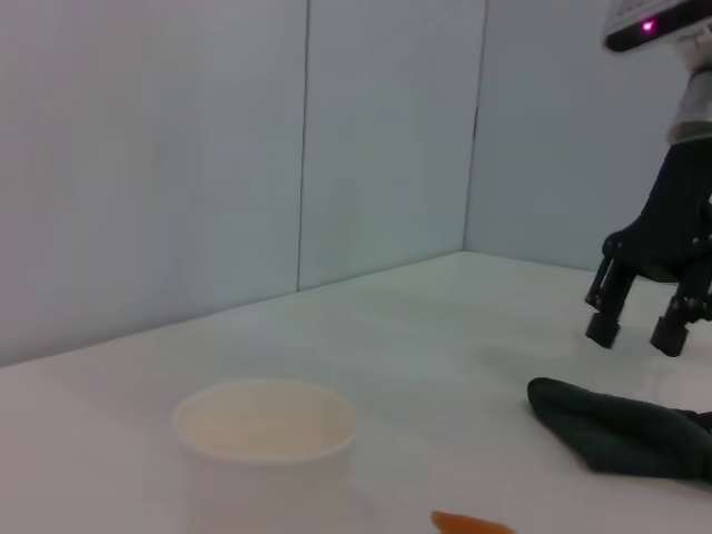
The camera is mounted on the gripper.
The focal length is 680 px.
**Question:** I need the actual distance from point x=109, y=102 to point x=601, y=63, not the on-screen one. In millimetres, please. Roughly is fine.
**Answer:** 649 mm

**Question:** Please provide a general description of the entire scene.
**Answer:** A black two-fingered robotic gripper is positioned above a dark, cloth-like item on a white tabletop. A pale, round-topped container stands in the foreground, and part of a small orange object is visible at the bottom edge. Plain, light-coloured panels form the background.

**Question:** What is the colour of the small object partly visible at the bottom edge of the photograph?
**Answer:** Orange

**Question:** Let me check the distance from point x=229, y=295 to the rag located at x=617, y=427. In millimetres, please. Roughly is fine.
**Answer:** 397 mm

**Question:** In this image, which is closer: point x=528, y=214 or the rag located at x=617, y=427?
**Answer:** The rag located at x=617, y=427

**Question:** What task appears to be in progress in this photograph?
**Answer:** Possibly picking up or placing a cloth

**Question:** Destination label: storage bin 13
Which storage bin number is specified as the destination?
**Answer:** The specified destination is storage bin 13.

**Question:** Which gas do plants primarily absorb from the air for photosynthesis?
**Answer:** Carbon dioxide

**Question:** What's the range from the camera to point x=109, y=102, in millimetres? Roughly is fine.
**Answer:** 551 mm

